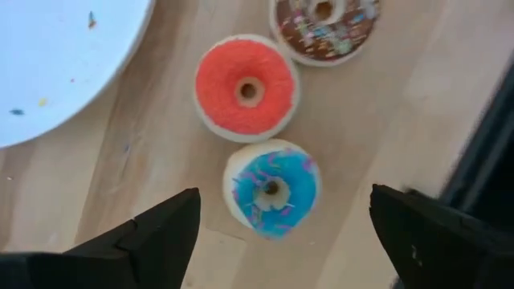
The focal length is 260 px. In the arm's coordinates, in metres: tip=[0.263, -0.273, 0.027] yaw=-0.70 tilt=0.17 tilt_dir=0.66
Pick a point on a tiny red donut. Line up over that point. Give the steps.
Tiny red donut: pixel (242, 59)
Going straight down, the gripper lands at: (280, 183)
Offset right in the image ≈ -0.017 m
Offset up in the image ≈ 0.055 m
Image right, in the arm's axes = (cos(yaw), sin(yaw)) = (cos(-0.70), sin(-0.70)) = (0.765, -0.644)
Image up, in the arm's axes = (-sin(yaw), cos(yaw)) = (0.644, 0.765)
Move = offset right * image right + offset up * image up = -0.017 * (0.765, -0.644) + 0.055 * (0.644, 0.765) = (0.022, 0.053) m
New position = tip + move = (0.263, -0.273) + (0.022, 0.053) = (0.285, -0.220) m
Length of the move = sqrt(0.022^2 + 0.053^2) = 0.057 m
Lined up before moving (within 0.02 m)? 0.057 >= 0.02, so no
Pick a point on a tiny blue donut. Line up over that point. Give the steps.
Tiny blue donut: pixel (271, 181)
Going straight down, the gripper lands at: (280, 183)
Offset right in the image ≈ -0.003 m
Offset up in the image ≈ 0.000 m
Image right, in the arm's axes = (cos(yaw), sin(yaw)) = (cos(-0.70), sin(-0.70)) = (0.765, -0.644)
Image up, in the arm's axes = (-sin(yaw), cos(yaw)) = (0.644, 0.765)
Move = offset right * image right + offset up * image up = -0.003 * (0.765, -0.644) + 0.000 * (0.644, 0.765) = (-0.002, 0.002) m
New position = tip + move = (0.263, -0.273) + (-0.002, 0.002) = (0.261, -0.271) m
Length of the move = sqrt((-0.002)^2 + 0.002^2) = 0.003 m
Lined up before moving (within 0.02 m)? 0.003 < 0.02, so yes
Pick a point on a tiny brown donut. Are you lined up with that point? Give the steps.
Tiny brown donut: pixel (322, 41)
Going straight down, the gripper lands at: (280, 183)
Offset right in the image ≈ 0.020 m
Offset up in the image ≈ 0.064 m
Image right, in the arm's axes = (cos(yaw), sin(yaw)) = (cos(-0.70), sin(-0.70)) = (0.765, -0.644)
Image up, in the arm's axes = (-sin(yaw), cos(yaw)) = (0.644, 0.765)
Move = offset right * image right + offset up * image up = 0.020 * (0.765, -0.644) + 0.064 * (0.644, 0.765) = (0.057, 0.036) m
New position = tip + move = (0.263, -0.273) + (0.057, 0.036) = (0.320, -0.237) m
Length of the move = sqrt(0.057^2 + 0.036^2) = 0.067 m
Lined up (within 0.02 m)? 0.067 >= 0.02, so no
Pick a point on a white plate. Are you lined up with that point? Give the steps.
White plate: pixel (63, 56)
Going straight down, the gripper lands at: (280, 183)
Offset right in the image ≈ -0.105 m
Offset up in the image ≈ 0.059 m
Image right, in the arm's axes = (cos(yaw), sin(yaw)) = (cos(-0.70), sin(-0.70)) = (0.765, -0.644)
Image up, in the arm's axes = (-sin(yaw), cos(yaw)) = (0.644, 0.765)
Move = offset right * image right + offset up * image up = -0.105 * (0.765, -0.644) + 0.059 * (0.644, 0.765) = (-0.042, 0.113) m
New position = tip + move = (0.263, -0.273) + (-0.042, 0.113) = (0.221, -0.160) m
Length of the move = sqrt((-0.042)^2 + 0.113^2) = 0.121 m
Lined up (within 0.02 m)? 0.121 >= 0.02, so no
